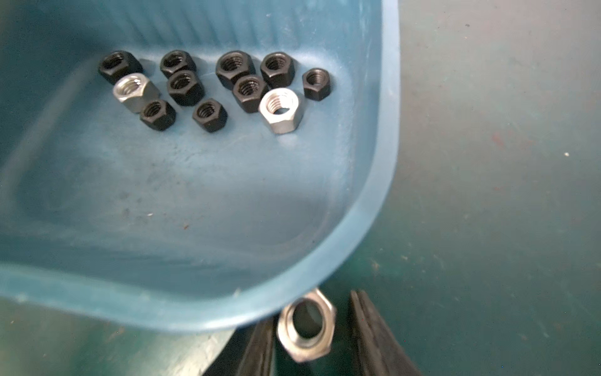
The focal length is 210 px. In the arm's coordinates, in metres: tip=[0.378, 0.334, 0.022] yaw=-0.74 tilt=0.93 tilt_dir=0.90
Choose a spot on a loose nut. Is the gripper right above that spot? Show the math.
Loose nut: at (306, 350)
Going straight down, the gripper lands at: (306, 304)
Gap right in the image: about 0.001 m
Gap up in the image: about -0.014 m
Image right, in the arm's axes = (cos(yaw), sin(yaw)) = (cos(-0.74), sin(-0.74)) = (0.738, -0.674)
Image up, in the arm's axes = (-sin(yaw), cos(yaw)) = (0.674, 0.738)
Move = gap right * image right + gap up * image up = 0.001 * (0.738, -0.674) + (-0.014) * (0.674, 0.738) = (-0.009, -0.011) m
New position = tip + move = (0.378, 0.334) + (-0.009, -0.011) = (0.369, 0.323) m
Length of the move = sqrt((-0.009)^2 + (-0.011)^2) = 0.014 m
Lined up (within 0.02 m)? 0.014 < 0.02, so yes
